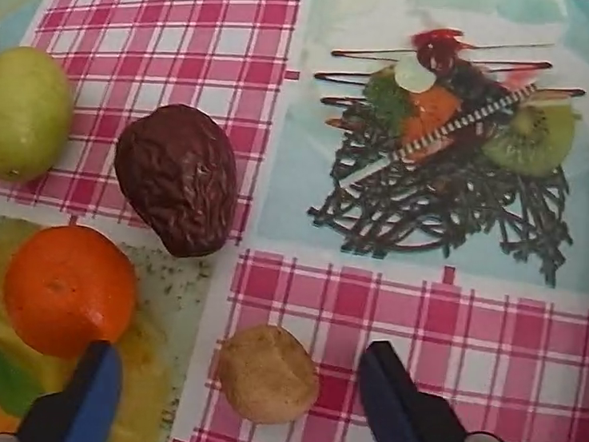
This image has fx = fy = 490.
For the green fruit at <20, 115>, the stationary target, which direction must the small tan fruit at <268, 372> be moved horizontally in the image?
left

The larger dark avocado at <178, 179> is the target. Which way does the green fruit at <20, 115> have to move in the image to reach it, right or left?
right

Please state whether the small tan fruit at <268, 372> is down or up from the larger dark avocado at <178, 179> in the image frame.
down

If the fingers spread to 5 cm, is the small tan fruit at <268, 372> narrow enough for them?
yes

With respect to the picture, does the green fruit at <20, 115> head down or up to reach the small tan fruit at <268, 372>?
down

